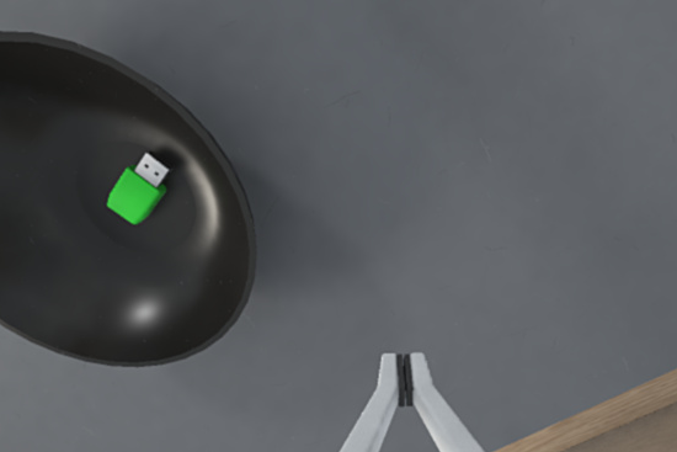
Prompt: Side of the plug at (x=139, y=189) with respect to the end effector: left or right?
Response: Left

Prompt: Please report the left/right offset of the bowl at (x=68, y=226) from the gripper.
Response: Left by 17.1 cm

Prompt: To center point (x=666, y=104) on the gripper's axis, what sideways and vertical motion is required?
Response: Right by 12.0 cm, up by 10.0 cm

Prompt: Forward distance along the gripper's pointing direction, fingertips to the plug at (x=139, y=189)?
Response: Approximately 5.2 cm

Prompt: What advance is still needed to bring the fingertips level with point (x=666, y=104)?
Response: Approximately 5.5 cm

